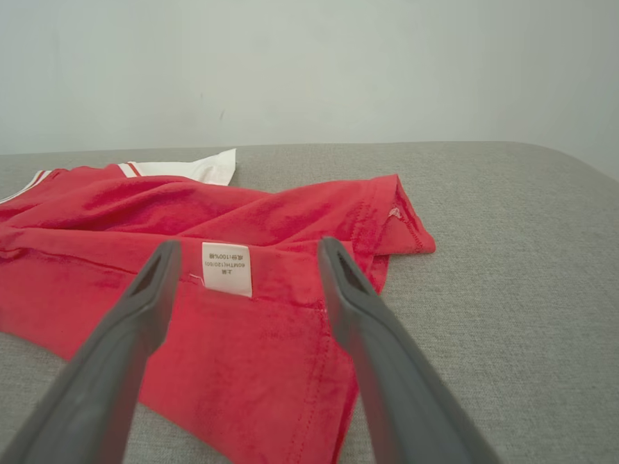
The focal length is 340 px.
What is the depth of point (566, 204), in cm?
29.9
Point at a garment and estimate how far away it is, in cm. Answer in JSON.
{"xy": [37, 258], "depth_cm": 22.1}
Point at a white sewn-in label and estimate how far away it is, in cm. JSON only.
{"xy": [225, 258], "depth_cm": 18.1}
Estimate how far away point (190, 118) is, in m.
0.623
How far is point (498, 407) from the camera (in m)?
0.161
